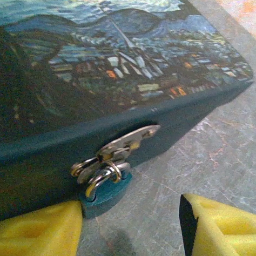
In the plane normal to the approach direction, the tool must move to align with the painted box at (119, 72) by 0.4 centimetres to the left and 5.7 centimetres up.
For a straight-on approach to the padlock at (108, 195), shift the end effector 1.0 centimetres to the left and 0.2 centimetres up.
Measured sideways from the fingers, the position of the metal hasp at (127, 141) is 0.1 centimetres to the left.
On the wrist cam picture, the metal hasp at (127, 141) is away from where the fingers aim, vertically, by 3.5 centimetres up.
